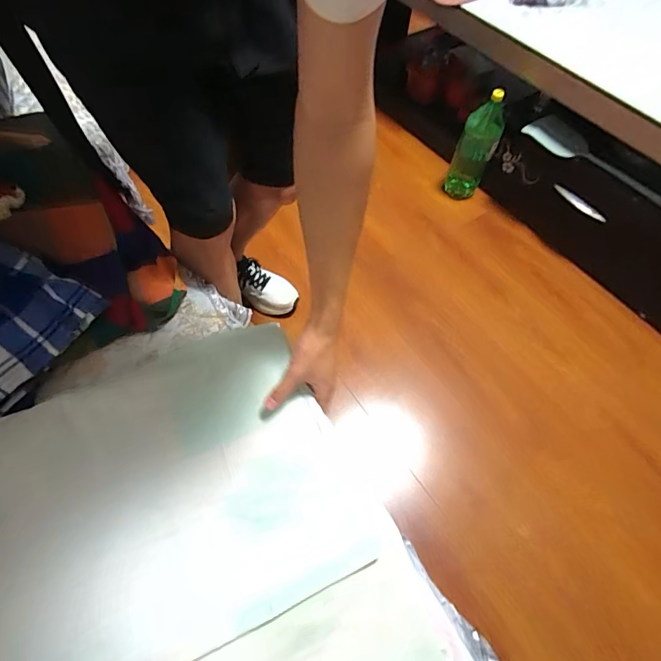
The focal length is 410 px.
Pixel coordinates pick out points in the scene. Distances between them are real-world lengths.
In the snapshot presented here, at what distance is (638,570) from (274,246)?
111.4cm

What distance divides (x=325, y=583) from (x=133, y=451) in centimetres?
26.3

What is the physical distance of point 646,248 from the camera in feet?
3.361

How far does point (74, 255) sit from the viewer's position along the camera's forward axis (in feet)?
1.945

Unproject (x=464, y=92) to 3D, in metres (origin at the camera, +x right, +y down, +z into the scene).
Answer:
(0.477, -0.848, 1.458)

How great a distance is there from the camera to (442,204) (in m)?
1.305

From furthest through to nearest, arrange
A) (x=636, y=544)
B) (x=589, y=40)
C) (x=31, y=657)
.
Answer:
(x=589, y=40)
(x=636, y=544)
(x=31, y=657)

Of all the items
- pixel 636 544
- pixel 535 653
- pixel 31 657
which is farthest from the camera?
pixel 636 544

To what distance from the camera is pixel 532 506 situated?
2.820 feet

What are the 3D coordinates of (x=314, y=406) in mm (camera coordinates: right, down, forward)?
(-21, 97, 518)

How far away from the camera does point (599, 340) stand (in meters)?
1.074

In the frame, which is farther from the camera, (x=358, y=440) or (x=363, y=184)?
(x=358, y=440)

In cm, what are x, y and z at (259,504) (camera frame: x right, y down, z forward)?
(-8.0, 19.8, 46.3)

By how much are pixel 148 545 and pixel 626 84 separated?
1.889 metres

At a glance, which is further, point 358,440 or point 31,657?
point 358,440

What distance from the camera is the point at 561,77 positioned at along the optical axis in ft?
3.392

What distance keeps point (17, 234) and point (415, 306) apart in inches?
34.48

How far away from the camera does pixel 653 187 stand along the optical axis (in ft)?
3.141

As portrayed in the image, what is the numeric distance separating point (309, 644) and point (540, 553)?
608 millimetres

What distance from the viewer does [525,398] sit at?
99.1 centimetres

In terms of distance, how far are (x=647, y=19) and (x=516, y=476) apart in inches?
61.90

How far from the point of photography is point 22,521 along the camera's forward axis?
16.27 inches
